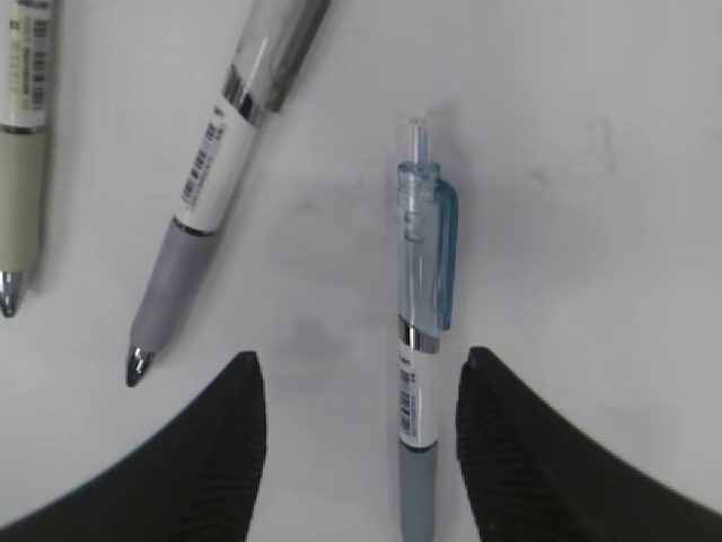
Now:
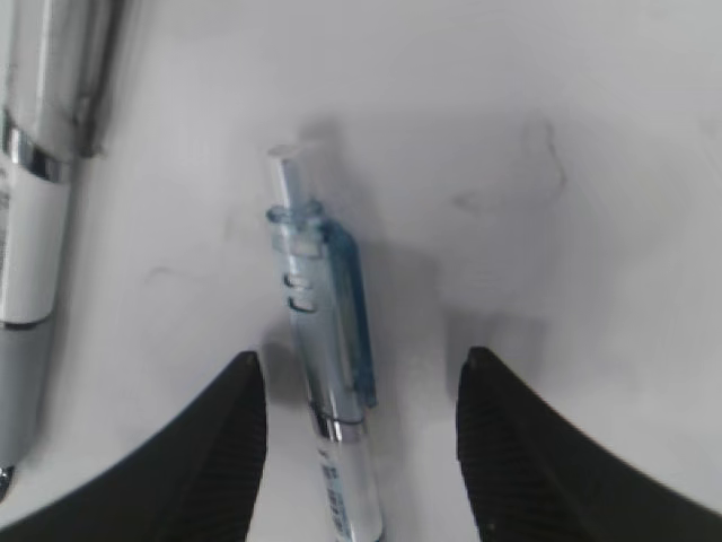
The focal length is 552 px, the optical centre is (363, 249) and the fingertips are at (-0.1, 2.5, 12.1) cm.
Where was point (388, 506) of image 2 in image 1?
[442, 420]
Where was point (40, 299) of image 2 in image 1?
[214, 215]
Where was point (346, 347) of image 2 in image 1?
[437, 276]
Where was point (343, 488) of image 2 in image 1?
[417, 391]
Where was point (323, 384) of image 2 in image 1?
[415, 302]
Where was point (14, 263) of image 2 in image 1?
[210, 182]
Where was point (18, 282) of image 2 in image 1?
[207, 198]
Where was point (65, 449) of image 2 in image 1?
[194, 349]
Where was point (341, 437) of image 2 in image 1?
[421, 347]
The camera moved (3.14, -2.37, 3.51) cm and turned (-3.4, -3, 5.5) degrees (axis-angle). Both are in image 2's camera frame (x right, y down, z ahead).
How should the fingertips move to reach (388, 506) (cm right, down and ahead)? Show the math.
In image 1: (442, 420)
Lens distortion: small
Without the rotation = (442, 420) rotated by (3.4, 3, -5.5) degrees = (485, 377)
Disparity in y = 377 − 506 = -129 px
Pixels from centre = 377 − 249 = 128 px
Depth = (focal length × move down − pixels from centre × move ahead) ÷ disparity = (552 × (-2.37) − 128 × 3.51) ÷ (-129) = (-1308.24 − 449.28) ÷ (-129) = -1757.52 ÷ (-129) = 13.6 cm
Right of the camera = (x − centre x) × depth ÷ focal length = (388 − 363) × 13.6 ÷ 552 = 0.6 cm
Down from the camera = (y − centre y) × depth ÷ focal length = (506 − 249) × 13.6 ÷ 552 = 6.3 cm
Offset = (right, down, depth) − fingertips = (0.6, 6.3, 13.6) − (-0.1, 2.5, 12.1) = (0.7, 3.8, 1.5) cm
If I closed now, would that point be between the fingertips? no
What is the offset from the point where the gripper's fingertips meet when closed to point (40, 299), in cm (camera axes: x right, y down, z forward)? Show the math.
In image 1: (214, 215)
Lens distortion: small
Without the rotation = (214, 215) rotated by (3.4, 3, -5.5) degrees = (240, 196)
Disparity in x = 240 − 40 = 200 px
Pixels from centre = 240 − 363 = -123 px
Depth = (focal length × move right − pixels from centre × move ahead) ÷ disparity = (552 × 3.14 − (-123) × 3.51) ÷ 200 = (1733.28 − (-431.73)) ÷ 200 = 2165.01 ÷ 200 = 10.8 cm
Right of the camera = (x − centre x) × depth ÷ focal length = (40 − 363) × 10.8 ÷ 552 = -6.3 cm
Down from the camera = (y − centre y) × depth ÷ focal length = (299 − 249) × 10.8 ÷ 552 = 1.0 cm
Offset = (right, down, depth) − fingertips = (-6.3, 1.0, 10.8) − (-0.1, 2.5, 12.1) = (-6.2, -1.5, -1.3) cm
If I closed now, would that point be between the fingertips? no
